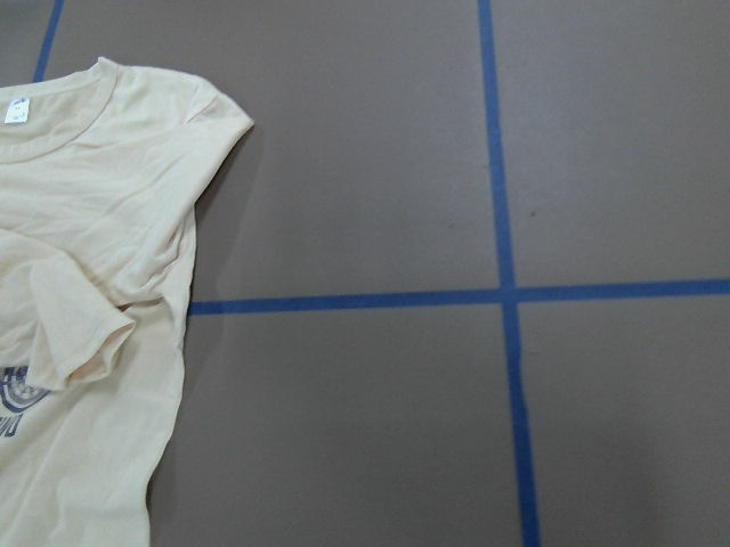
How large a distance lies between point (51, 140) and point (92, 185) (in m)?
0.068

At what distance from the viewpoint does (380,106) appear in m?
0.404

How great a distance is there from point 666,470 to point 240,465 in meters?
0.249

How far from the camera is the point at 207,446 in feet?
1.111

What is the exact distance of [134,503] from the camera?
33.0 cm

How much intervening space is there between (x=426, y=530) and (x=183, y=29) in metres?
0.446

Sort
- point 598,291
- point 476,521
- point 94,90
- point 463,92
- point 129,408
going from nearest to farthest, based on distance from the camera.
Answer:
point 476,521, point 598,291, point 129,408, point 463,92, point 94,90

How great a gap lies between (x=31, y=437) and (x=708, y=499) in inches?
16.41

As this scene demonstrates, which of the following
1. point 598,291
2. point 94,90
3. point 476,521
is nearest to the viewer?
point 476,521

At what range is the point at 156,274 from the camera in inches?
14.87

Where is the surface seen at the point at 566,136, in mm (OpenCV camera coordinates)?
(140, -95, 369)

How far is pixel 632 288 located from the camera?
326mm

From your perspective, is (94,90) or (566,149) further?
(94,90)

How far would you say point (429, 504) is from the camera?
305 millimetres

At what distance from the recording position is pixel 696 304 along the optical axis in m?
0.316

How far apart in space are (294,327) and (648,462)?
225 millimetres

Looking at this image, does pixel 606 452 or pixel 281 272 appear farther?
pixel 281 272

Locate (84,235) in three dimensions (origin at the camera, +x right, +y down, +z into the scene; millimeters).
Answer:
(-220, -29, 413)

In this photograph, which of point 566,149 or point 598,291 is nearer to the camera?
point 598,291

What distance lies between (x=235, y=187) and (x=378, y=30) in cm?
17.4

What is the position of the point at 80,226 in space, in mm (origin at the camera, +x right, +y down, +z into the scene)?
(-226, -36, 416)

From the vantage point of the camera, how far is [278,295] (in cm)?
36.6

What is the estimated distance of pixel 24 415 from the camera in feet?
1.174
